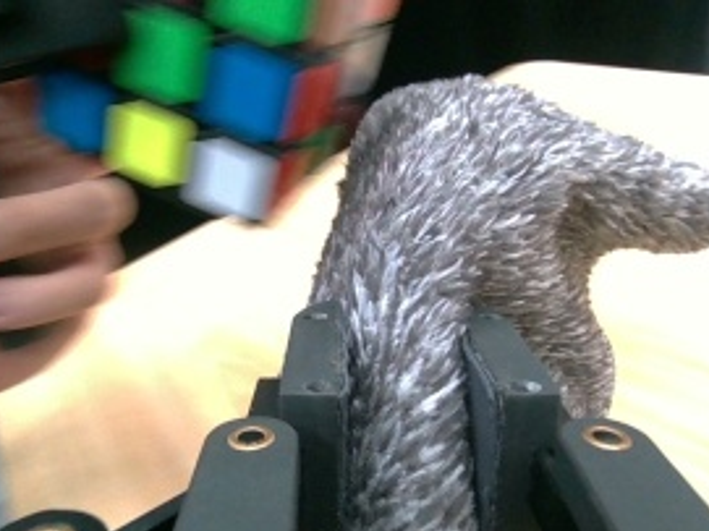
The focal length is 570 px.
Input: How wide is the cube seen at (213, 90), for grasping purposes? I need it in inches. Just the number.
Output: 0.6
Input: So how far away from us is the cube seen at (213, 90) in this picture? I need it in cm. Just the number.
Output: 10.7
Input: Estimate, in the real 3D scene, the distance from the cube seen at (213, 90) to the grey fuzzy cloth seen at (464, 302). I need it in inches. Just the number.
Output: 2.4
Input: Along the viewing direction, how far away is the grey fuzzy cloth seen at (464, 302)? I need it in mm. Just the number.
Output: 93
